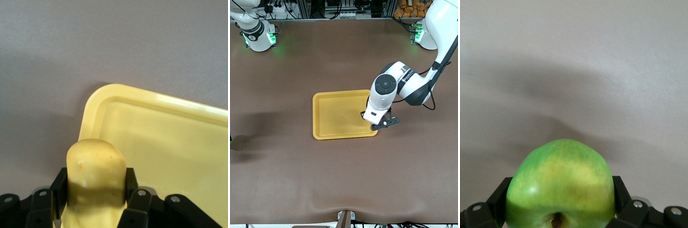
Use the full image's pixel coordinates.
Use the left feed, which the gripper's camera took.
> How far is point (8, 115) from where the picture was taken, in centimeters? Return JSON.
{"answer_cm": 25.3}
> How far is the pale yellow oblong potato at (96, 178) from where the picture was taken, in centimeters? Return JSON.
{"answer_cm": 14.3}
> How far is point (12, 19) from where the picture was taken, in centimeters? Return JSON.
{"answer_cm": 22.8}
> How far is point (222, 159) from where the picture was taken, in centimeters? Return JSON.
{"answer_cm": 25.7}
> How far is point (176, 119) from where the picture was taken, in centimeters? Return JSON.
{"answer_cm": 24.8}
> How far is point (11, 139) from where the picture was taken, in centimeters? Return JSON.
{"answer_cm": 26.0}
